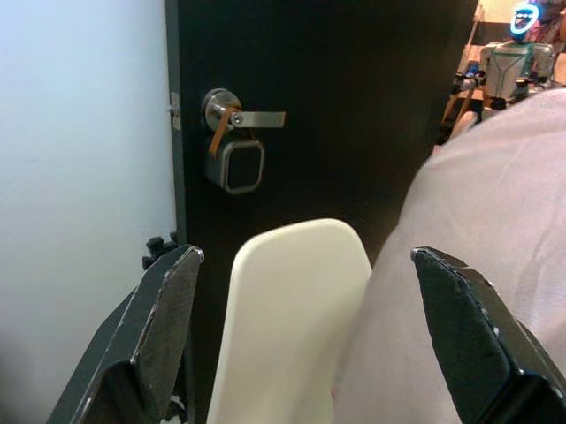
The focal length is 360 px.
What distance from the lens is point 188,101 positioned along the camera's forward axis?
488 millimetres

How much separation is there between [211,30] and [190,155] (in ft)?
0.556

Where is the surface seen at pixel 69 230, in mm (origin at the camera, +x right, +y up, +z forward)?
(-332, -31, 555)

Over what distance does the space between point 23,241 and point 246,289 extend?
34.8 cm

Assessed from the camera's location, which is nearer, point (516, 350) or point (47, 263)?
point (516, 350)

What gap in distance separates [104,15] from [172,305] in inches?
19.97

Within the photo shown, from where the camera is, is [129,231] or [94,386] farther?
[129,231]

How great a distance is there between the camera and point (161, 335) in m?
0.077

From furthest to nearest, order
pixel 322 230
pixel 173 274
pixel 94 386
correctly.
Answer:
pixel 322 230 → pixel 173 274 → pixel 94 386

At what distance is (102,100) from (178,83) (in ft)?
0.396

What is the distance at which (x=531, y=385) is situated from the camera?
0.064 metres

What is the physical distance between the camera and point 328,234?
0.479 m

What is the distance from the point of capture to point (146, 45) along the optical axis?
503 mm

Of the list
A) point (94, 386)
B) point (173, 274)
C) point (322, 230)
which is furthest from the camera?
point (322, 230)

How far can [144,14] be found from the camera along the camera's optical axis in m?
0.486

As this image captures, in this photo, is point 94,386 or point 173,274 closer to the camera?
point 94,386

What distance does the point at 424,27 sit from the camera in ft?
2.822

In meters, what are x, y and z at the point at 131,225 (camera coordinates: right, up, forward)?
(-0.268, -0.027, 0.630)

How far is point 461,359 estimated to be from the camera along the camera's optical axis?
0.267ft

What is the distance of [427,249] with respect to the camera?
0.105 m

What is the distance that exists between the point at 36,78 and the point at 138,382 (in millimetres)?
505

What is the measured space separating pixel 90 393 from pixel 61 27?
51.1cm

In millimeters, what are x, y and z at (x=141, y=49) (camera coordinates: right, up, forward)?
(-201, 225, 502)
